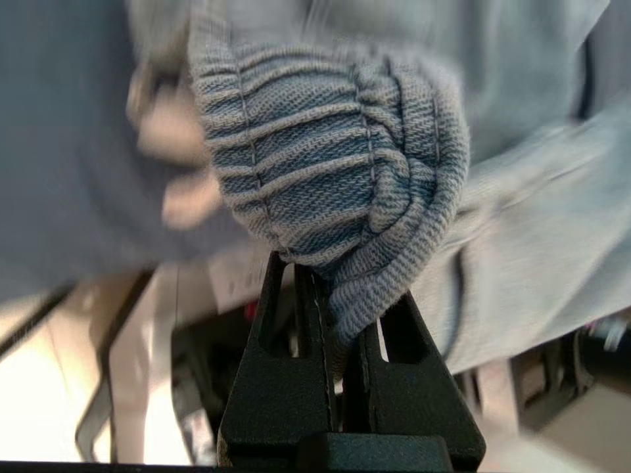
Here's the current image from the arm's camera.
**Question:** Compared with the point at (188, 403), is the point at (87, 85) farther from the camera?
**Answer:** No

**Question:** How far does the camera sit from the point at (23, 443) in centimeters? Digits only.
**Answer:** 58.1

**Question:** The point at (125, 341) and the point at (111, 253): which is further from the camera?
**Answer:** point at (125, 341)

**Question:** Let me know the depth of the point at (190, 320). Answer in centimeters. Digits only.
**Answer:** 62.8

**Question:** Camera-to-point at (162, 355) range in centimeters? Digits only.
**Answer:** 61.5

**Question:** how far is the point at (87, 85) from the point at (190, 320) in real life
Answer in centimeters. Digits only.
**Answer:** 45.1

